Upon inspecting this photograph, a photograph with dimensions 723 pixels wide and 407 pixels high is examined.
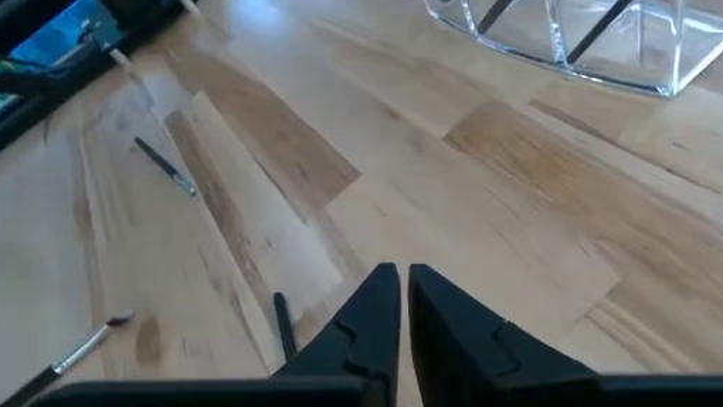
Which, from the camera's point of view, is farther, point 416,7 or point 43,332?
point 416,7

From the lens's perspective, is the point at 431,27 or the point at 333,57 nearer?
the point at 431,27

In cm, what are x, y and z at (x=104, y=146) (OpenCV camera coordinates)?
(-24.6, -5.4, 43.9)

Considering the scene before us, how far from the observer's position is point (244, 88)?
0.39 m

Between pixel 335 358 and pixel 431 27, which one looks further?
pixel 431 27

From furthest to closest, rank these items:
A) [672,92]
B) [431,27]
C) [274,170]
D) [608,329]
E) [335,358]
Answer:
[431,27]
[274,170]
[672,92]
[608,329]
[335,358]

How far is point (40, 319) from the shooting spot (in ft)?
1.03

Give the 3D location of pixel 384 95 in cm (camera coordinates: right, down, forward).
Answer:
(1.5, -7.0, 30.0)

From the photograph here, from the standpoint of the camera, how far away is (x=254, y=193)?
0.30m

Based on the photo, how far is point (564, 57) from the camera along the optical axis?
251 mm

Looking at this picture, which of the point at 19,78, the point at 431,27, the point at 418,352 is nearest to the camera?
the point at 418,352

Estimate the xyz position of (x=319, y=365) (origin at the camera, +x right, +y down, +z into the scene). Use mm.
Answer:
(-5, 21, 60)

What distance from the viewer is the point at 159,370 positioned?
24.2 cm

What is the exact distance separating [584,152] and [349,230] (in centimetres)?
12.0

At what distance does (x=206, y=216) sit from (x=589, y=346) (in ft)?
0.77

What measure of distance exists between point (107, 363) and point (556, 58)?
0.31 m

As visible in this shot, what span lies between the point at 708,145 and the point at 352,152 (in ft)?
0.58

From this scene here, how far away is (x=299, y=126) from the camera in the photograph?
1.049 ft

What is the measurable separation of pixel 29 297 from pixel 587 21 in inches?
16.53

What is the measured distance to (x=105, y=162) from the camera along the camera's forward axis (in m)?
0.42

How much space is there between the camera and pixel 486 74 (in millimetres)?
270

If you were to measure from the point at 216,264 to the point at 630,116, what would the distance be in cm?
23.2

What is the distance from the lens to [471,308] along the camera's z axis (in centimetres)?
8.0
